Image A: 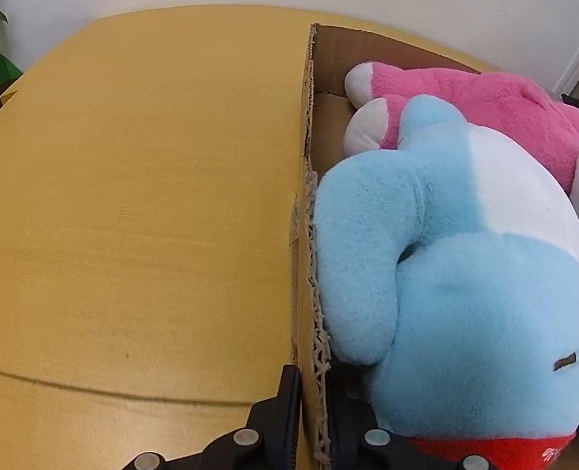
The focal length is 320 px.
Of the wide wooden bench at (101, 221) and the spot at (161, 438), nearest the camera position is the spot at (161, 438).
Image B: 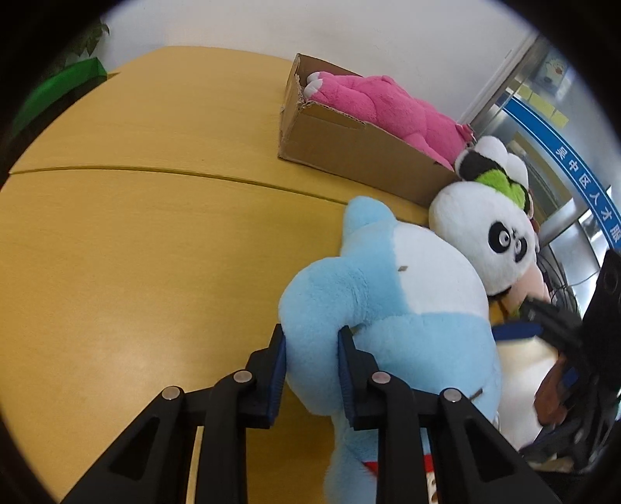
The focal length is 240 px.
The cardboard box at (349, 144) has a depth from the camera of 210 mm.
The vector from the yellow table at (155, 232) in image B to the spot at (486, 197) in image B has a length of 293 mm.
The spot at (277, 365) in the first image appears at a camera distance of 170 mm.
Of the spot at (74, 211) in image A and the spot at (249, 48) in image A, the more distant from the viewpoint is the spot at (249, 48) in image A.
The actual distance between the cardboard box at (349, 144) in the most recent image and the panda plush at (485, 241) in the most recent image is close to 168 mm.
